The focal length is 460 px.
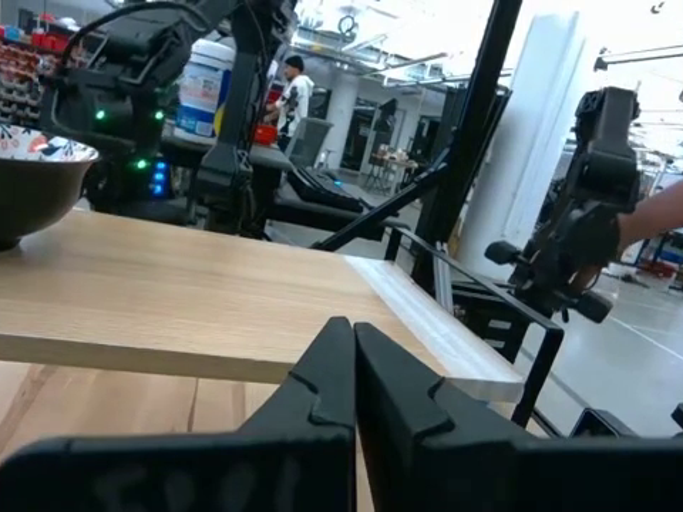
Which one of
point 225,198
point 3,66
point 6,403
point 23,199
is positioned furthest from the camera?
point 3,66

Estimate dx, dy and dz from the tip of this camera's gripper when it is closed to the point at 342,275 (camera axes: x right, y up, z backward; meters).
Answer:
(-0.004, 0.005, -0.237)

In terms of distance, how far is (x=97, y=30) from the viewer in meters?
0.457

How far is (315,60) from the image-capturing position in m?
3.440

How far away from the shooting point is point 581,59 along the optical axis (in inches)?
94.81

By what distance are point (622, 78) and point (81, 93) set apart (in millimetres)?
4047

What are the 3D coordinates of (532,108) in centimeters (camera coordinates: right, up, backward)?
(99.1, 76.6, -244.8)

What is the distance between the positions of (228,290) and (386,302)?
0.109 metres

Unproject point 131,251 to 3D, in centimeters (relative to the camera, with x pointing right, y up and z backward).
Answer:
(-13.1, 0.3, -28.0)

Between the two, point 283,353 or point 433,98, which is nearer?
point 283,353

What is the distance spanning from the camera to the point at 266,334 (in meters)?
0.229

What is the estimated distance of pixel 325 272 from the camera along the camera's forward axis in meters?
0.341

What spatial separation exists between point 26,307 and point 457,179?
0.628 m

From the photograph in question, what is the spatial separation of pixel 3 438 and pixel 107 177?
12.32 inches

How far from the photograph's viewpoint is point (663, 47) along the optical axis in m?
3.374

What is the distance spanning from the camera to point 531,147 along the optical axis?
247.5cm

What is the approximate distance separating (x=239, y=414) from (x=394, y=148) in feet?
10.828

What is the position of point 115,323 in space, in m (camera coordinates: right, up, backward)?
(-0.100, -0.030, -0.198)

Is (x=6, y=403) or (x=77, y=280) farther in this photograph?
(x=6, y=403)

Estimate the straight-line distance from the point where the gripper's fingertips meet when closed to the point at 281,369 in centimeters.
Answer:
10.9

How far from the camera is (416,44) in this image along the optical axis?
3431mm

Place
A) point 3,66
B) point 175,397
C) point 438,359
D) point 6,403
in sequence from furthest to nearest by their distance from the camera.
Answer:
1. point 3,66
2. point 175,397
3. point 6,403
4. point 438,359

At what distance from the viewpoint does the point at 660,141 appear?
354.8cm

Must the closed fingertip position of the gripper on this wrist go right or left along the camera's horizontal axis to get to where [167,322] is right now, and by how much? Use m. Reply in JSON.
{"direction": "left", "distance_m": 0.086}

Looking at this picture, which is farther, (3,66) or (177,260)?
(3,66)

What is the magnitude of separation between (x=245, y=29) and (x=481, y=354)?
24.15 inches

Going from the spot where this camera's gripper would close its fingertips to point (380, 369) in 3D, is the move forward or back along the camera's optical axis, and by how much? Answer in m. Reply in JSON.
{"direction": "back", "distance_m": 0.029}
